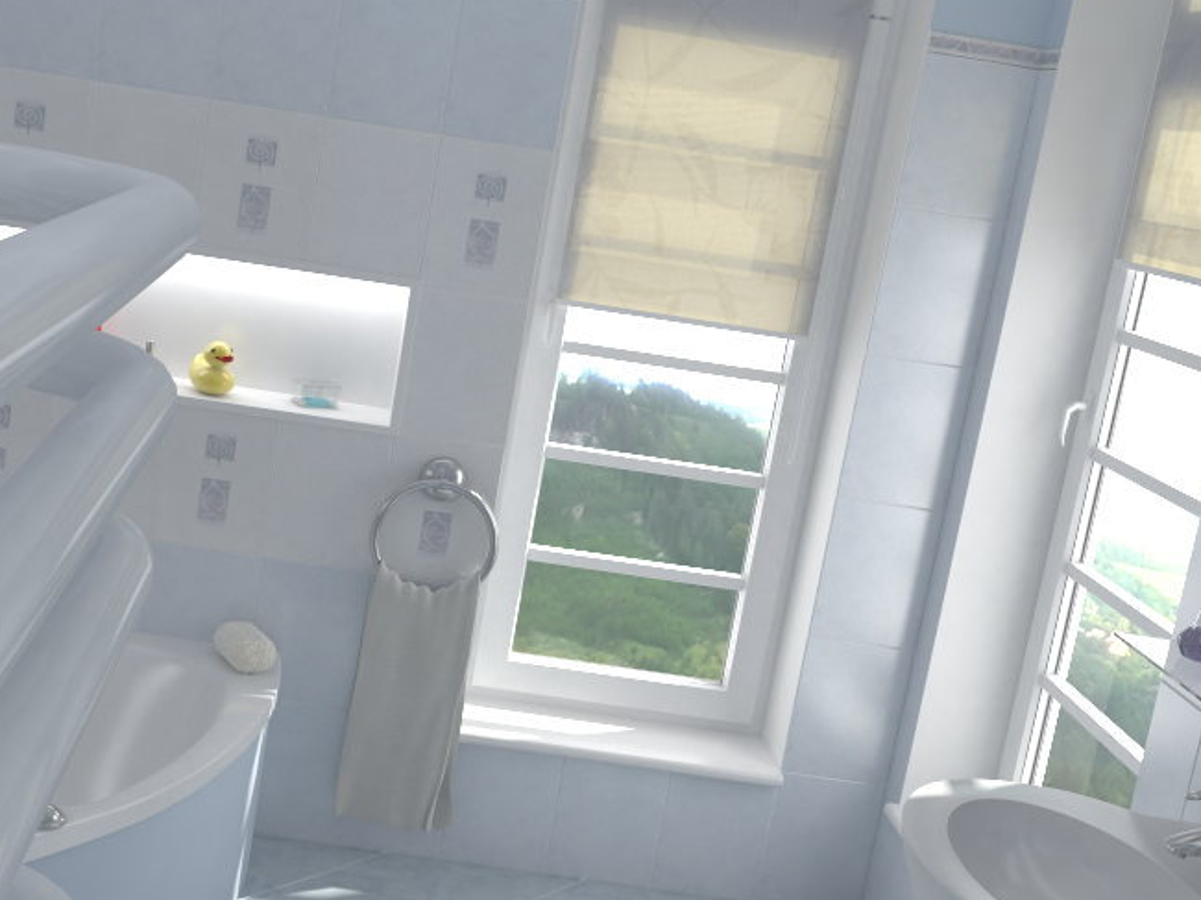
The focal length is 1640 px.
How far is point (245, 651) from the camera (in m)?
3.607
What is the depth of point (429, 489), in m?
3.660
